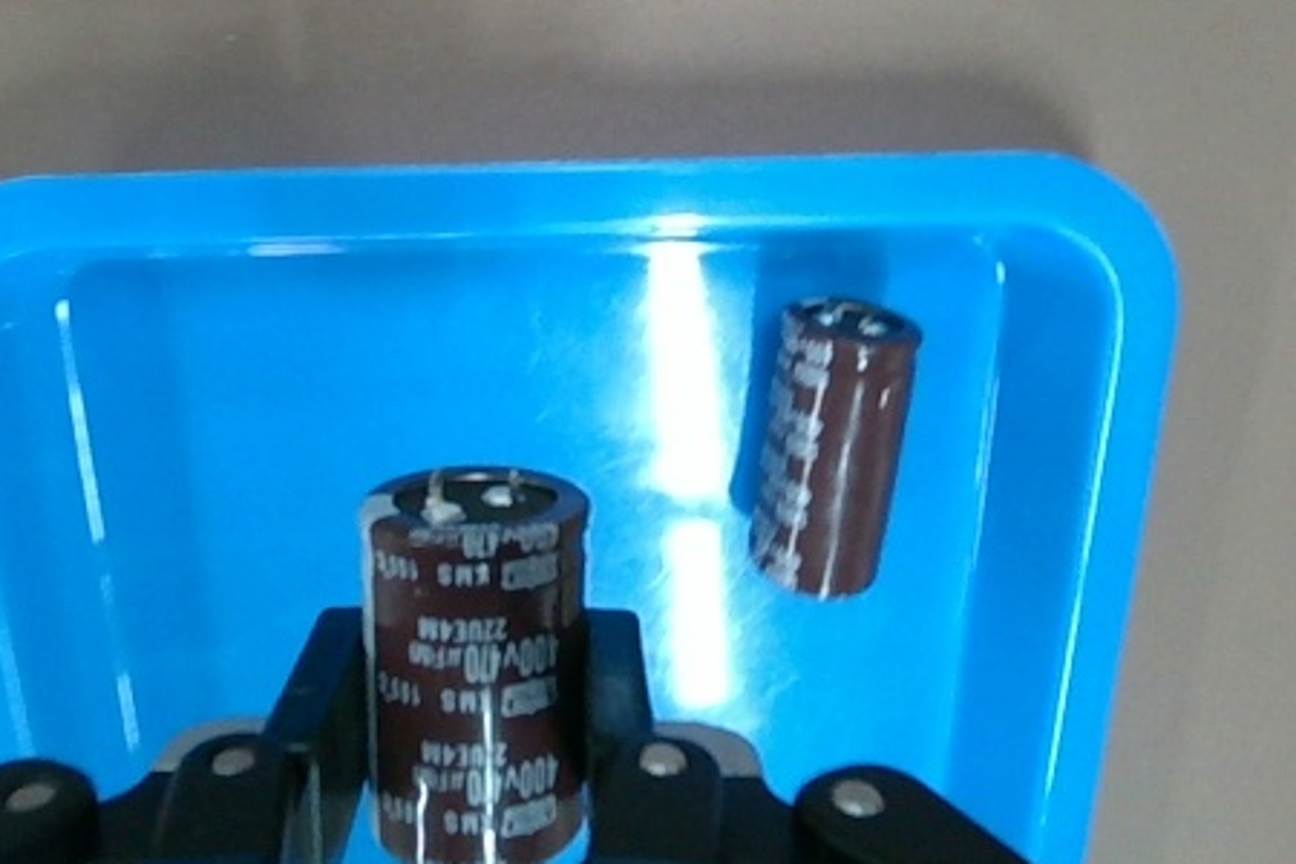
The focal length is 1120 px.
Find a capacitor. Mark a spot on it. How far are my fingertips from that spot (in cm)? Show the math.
Where the fingertips would meet: at (474, 716), depth ~ 16.4 cm
Capacitor: at (473, 626), depth ~ 13.4 cm
Forward = object depth - fingertip depth = 13.4 - 16.4 = -3.0 cm
Right of the fingertips ~ 0.2 cm
Down from the fingertips ~ -2.2 cm
Total distance = sqrt(forward**2 + right**2 + down**2) = sqrt((-3.0)**2 + 0.2**2 + (-2.2)**2) = 3.7 cm
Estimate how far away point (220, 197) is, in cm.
20.9
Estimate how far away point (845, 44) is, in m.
0.239
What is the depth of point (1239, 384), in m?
0.267
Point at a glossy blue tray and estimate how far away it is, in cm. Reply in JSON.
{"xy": [162, 375], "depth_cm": 25.7}
